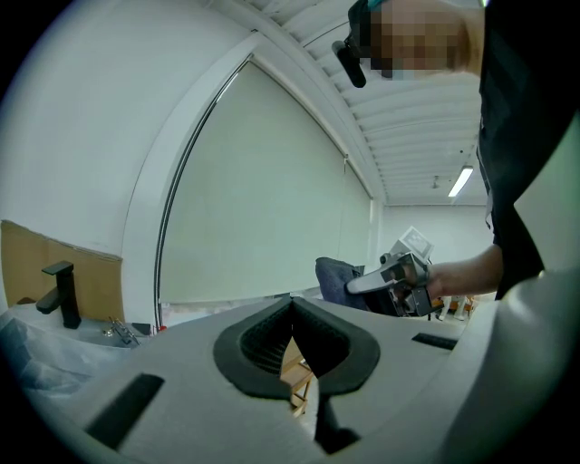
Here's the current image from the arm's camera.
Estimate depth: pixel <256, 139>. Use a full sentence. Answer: The distance from the camera to pixel <256, 139> is 83.8 cm.
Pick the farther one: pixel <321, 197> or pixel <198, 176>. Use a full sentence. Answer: Of the two, pixel <321, 197> and pixel <198, 176>, the farther is pixel <321, 197>.
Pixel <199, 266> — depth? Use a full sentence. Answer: The camera is separated from pixel <199, 266> by 62.5 cm.
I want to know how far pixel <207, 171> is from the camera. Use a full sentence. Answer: Pixel <207, 171> has a depth from the camera of 64.0 cm.
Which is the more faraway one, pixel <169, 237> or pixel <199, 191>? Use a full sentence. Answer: Checking pixel <169, 237> against pixel <199, 191>, the farther from the camera turns out to be pixel <199, 191>.
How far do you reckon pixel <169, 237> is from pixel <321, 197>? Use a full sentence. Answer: From pixel <169, 237> to pixel <321, 197> it is 133.0 cm.
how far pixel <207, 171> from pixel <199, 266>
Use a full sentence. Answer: The real-world distance between pixel <207, 171> and pixel <199, 266> is approximately 51.1 cm.
